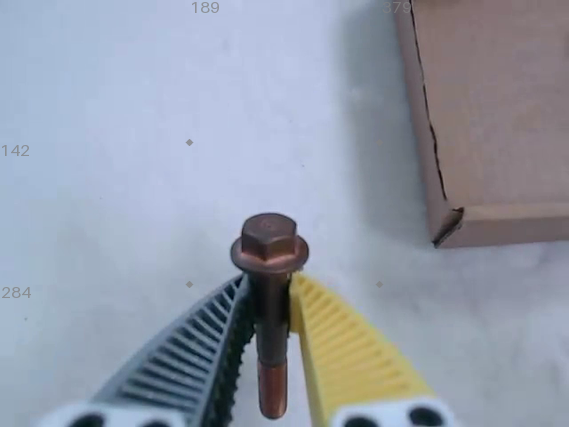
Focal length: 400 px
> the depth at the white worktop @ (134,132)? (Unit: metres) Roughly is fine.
0.22
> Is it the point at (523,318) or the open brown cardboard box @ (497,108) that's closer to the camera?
point at (523,318)
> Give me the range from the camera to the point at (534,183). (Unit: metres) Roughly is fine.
0.18
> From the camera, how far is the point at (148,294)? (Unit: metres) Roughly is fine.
0.19
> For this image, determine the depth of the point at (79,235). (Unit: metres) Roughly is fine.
0.20
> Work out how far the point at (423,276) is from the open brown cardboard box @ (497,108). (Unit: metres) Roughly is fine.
0.09
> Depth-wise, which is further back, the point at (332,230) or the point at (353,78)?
point at (353,78)
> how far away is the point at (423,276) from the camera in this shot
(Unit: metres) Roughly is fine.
0.17
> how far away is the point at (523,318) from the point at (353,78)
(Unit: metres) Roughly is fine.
0.14
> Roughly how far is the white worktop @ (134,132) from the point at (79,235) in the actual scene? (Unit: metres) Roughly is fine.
0.06
